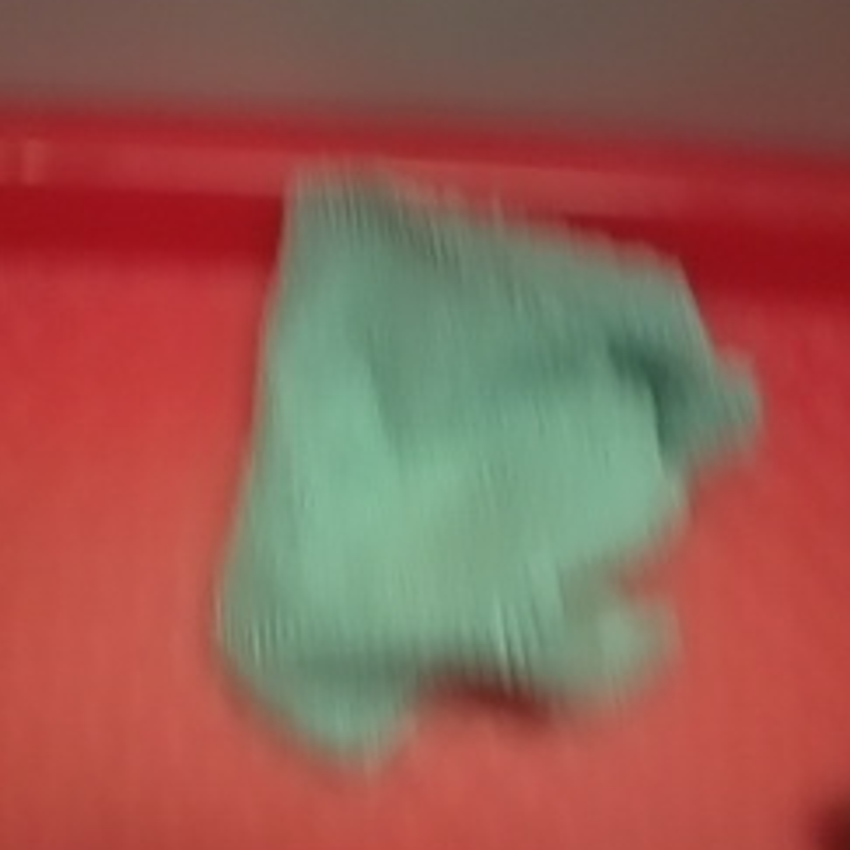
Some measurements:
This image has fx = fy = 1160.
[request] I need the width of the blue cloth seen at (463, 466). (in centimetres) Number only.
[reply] 5.7
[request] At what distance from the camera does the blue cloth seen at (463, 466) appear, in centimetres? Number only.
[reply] 15.3
